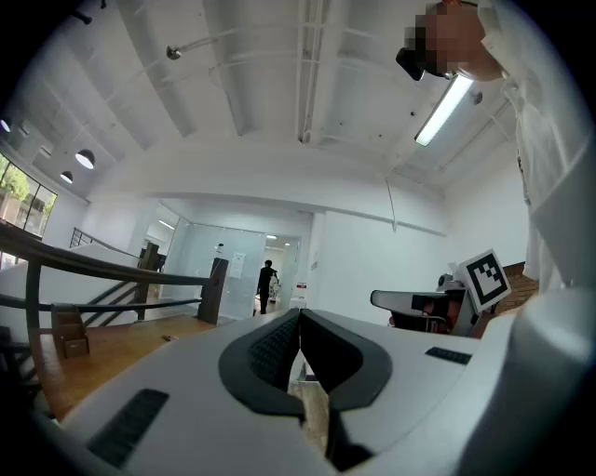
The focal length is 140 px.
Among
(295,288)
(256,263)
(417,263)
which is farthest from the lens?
(256,263)

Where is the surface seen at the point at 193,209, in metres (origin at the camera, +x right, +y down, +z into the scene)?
(-3.221, -0.959, 3.739)

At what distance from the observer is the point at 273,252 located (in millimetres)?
4369

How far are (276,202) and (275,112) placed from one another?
166.8 centimetres

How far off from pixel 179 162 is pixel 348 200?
3138 mm

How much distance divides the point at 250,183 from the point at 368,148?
2196 mm

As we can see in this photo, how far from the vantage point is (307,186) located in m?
1.949

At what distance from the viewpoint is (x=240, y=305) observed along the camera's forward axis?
3359 millimetres

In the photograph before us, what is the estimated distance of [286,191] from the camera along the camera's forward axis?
6.228 ft

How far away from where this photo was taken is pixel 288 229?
3.902m

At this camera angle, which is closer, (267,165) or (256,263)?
(267,165)

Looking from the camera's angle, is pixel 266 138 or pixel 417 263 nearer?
pixel 417 263

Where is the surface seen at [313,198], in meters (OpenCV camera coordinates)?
(0.212, -0.580, 1.890)

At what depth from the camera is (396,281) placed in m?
1.677

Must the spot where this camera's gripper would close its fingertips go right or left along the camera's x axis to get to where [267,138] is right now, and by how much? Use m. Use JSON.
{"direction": "left", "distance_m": 0.561}

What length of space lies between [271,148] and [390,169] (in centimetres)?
216.1

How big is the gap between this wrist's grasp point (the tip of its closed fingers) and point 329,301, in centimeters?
164.5

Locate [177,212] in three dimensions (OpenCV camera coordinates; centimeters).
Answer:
(-326.9, -76.9, 313.2)

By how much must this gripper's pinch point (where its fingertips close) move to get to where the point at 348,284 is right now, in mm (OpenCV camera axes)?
(612, 489, 1521)

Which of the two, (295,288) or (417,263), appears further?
(295,288)

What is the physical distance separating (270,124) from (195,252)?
3760 mm

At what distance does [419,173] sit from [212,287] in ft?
13.910

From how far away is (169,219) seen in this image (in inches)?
137.58

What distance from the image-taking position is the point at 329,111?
1738 mm

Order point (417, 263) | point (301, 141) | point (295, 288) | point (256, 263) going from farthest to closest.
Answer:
1. point (256, 263)
2. point (295, 288)
3. point (301, 141)
4. point (417, 263)

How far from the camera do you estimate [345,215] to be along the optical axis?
1.880 metres

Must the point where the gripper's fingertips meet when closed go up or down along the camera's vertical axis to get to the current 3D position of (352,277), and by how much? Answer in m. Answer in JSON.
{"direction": "down", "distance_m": 0.405}
